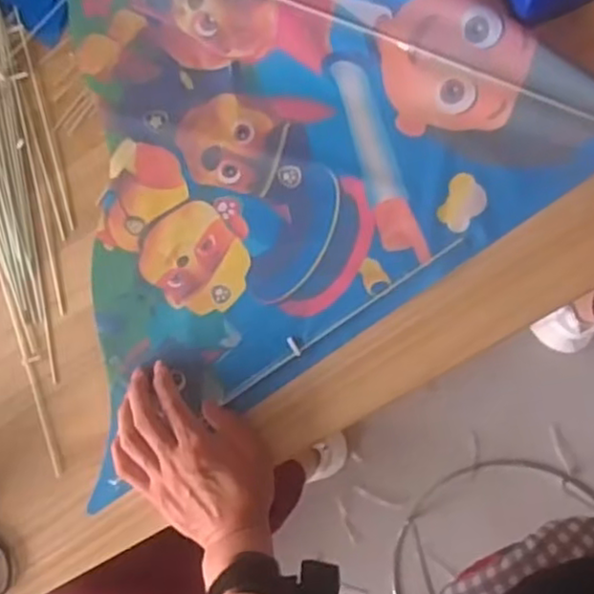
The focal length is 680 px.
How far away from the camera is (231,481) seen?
540 mm

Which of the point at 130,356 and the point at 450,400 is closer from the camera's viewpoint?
the point at 130,356

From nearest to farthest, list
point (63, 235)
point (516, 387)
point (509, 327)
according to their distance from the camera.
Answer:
point (509, 327) → point (63, 235) → point (516, 387)

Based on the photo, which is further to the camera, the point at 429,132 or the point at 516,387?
the point at 516,387

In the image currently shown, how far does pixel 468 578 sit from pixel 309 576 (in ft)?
0.596

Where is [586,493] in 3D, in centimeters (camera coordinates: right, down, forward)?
(44.9, 30.5, 103.5)

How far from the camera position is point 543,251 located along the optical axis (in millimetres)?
577

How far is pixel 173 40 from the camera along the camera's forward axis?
2.113 feet

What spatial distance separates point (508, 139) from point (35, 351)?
1.493 feet

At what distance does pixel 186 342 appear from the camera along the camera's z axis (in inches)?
23.68

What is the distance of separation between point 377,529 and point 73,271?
68.5cm

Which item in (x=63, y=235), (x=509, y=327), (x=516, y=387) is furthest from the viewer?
(x=516, y=387)

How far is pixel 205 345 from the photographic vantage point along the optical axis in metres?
0.598

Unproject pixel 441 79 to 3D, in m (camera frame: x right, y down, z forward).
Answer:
(0.124, -0.183, 0.606)

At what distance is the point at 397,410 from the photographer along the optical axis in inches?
43.33

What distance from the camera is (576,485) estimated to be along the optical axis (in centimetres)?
104.3

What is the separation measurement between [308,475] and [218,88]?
0.566 metres

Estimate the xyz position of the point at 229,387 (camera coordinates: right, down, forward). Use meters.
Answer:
(-0.059, 0.080, 0.589)

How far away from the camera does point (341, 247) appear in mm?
599

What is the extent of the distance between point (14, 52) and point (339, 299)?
385 mm

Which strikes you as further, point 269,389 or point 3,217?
point 3,217

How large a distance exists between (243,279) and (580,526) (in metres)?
0.384

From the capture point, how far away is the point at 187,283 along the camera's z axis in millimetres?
611
